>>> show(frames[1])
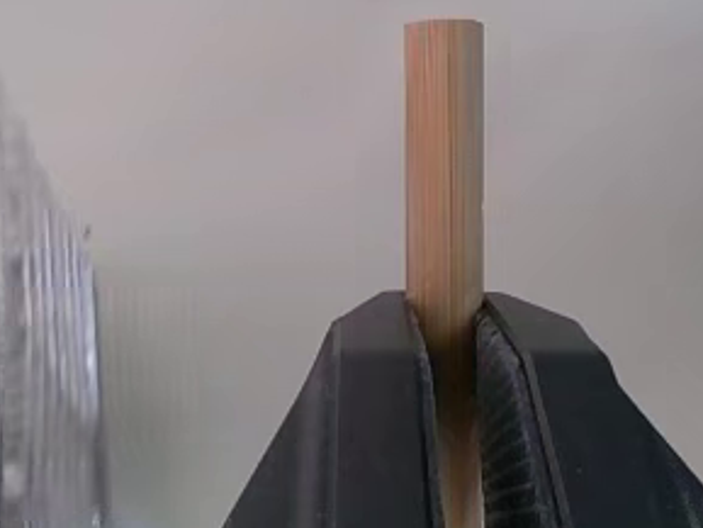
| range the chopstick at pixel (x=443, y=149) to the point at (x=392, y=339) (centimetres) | 2.7 |
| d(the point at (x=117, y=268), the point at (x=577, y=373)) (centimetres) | 23.7 |
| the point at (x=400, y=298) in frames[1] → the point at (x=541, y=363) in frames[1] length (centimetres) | 2.5 |
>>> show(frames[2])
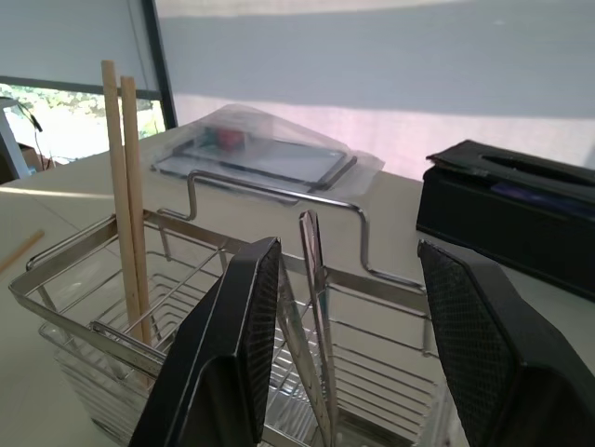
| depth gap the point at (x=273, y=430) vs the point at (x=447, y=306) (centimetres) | 2.1 |
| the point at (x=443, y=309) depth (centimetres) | 8.4 |
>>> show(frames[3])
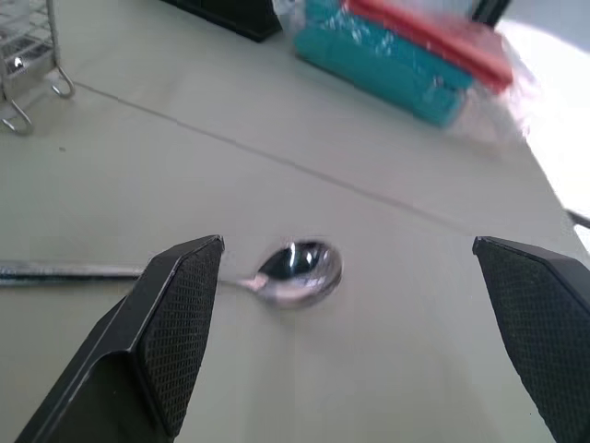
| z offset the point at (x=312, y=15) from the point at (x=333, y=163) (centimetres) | 9.4 |
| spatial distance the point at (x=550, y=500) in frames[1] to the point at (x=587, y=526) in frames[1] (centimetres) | 0.3 |
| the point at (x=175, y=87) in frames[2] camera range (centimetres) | 100.4 |
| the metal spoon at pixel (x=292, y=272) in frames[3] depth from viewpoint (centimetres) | 20.1 |
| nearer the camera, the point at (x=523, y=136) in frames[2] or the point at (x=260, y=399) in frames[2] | point at (x=260, y=399) in frames[2] |
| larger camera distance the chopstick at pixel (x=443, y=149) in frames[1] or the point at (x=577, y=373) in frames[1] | chopstick at pixel (x=443, y=149) in frames[1] |
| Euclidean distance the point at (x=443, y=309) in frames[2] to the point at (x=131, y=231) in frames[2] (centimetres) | 20.2 |
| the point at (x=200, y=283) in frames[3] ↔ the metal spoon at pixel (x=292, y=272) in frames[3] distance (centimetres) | 11.9 |
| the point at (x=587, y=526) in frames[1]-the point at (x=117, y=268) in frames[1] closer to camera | point at (x=587, y=526) in frames[1] |
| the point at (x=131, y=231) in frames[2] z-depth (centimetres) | 23.2 |
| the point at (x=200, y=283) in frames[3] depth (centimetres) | 8.4 |
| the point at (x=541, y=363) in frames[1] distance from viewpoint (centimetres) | 7.9 |
